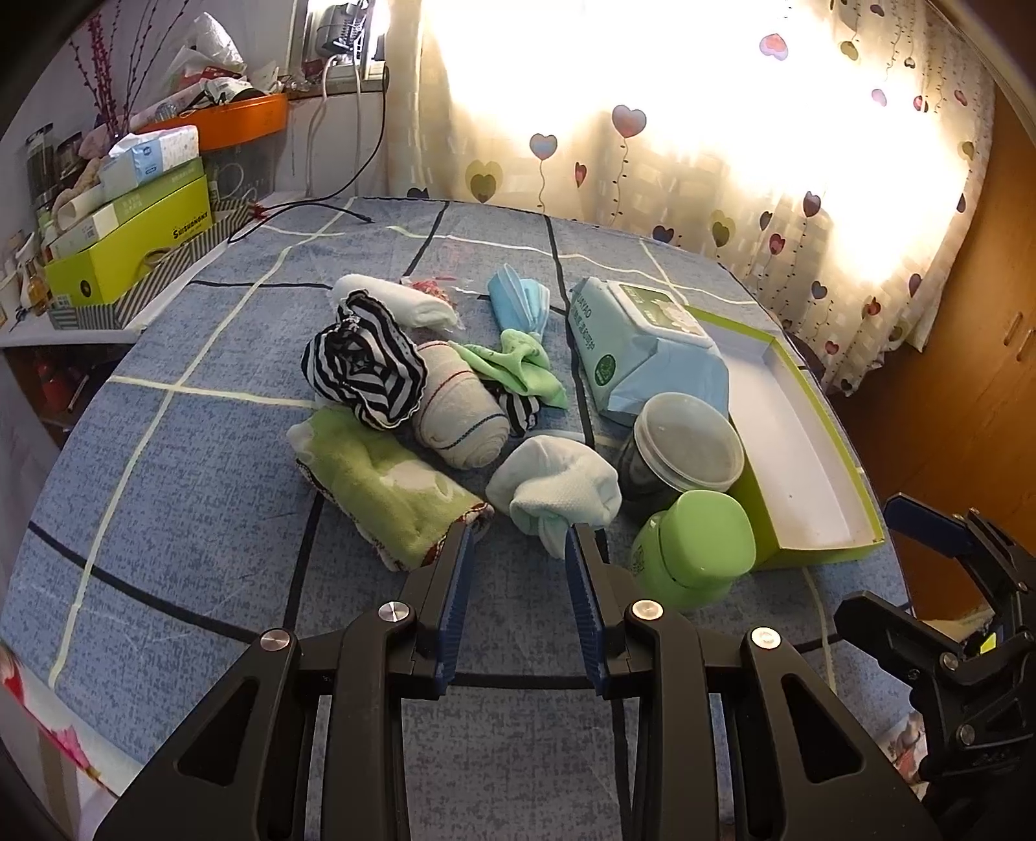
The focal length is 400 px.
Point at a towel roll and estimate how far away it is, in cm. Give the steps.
Pixel: (458, 422)
Edges: (415, 434), (482, 384)
Apparent size = √((482 - 415)² + (434 - 384)²) = 84 px
Physical size ≈ 4.7 cm
Depth = focal length · physical size / apparent size = 400 · 4.7 / 84 = 22.4 cm
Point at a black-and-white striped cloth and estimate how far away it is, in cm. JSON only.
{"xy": [361, 363], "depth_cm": 20.6}
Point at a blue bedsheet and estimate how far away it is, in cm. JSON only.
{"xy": [178, 495], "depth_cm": 18.1}
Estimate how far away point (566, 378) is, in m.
0.309
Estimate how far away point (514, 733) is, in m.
0.144
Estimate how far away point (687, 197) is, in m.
0.597
